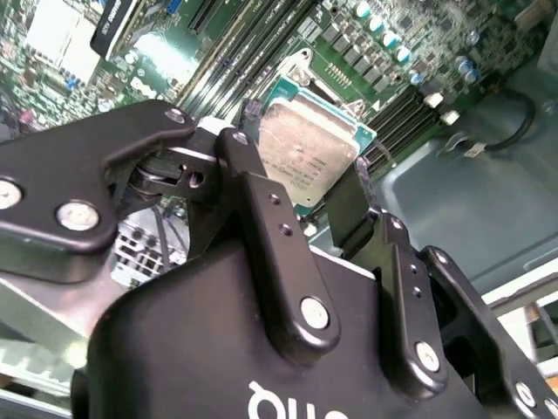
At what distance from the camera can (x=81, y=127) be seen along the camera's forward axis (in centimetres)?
8.0

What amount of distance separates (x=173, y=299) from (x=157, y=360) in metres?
0.01

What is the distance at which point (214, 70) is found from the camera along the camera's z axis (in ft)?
0.80

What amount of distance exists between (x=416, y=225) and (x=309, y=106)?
0.475ft

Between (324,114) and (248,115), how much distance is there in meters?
0.03

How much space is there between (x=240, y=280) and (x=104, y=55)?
0.17 metres

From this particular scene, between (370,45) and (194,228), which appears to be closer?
(194,228)

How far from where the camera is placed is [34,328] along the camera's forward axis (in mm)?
61

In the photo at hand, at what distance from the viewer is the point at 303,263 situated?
0.08 meters

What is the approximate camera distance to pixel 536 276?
0.15 m

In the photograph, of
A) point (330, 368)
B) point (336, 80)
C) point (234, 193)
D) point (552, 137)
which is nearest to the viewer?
point (330, 368)

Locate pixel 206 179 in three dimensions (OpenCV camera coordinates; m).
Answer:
(-0.022, -0.009, 0.108)

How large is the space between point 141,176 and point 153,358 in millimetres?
59

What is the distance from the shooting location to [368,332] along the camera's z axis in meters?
0.08

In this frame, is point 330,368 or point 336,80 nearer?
point 330,368

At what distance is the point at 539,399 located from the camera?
84 millimetres

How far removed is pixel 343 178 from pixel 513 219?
10.2cm

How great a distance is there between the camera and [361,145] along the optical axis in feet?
0.48

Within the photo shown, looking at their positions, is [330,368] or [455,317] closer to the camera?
[330,368]

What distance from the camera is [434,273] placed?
11.7 cm

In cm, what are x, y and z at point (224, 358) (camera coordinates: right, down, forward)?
(-0.9, 2.5, 5.8)

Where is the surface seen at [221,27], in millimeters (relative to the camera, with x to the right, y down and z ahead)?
(-37, -120, 229)

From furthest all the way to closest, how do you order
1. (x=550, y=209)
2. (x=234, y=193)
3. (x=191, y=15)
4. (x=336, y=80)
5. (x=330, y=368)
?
1. (x=336, y=80)
2. (x=191, y=15)
3. (x=550, y=209)
4. (x=234, y=193)
5. (x=330, y=368)
